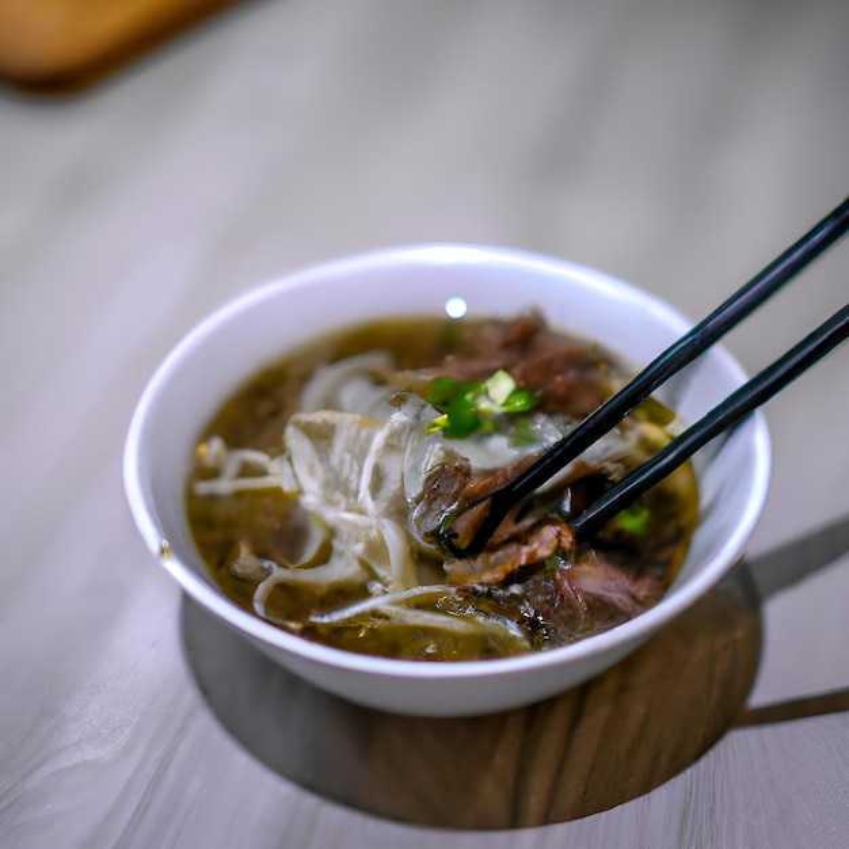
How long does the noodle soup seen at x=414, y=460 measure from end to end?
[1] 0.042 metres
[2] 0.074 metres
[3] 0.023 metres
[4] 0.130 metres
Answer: 4
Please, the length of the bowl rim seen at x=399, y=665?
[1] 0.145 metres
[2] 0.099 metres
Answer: 1
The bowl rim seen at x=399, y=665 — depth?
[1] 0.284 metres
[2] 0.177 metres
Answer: 1
